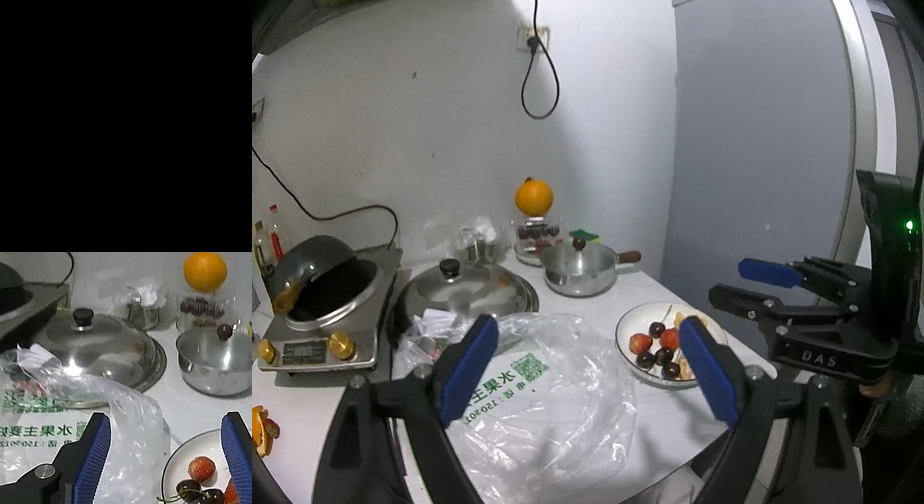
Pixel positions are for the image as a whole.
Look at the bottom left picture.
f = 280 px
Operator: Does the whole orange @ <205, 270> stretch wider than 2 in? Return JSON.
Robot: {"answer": true}
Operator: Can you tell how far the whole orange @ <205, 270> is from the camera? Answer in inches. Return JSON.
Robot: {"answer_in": 21.7}
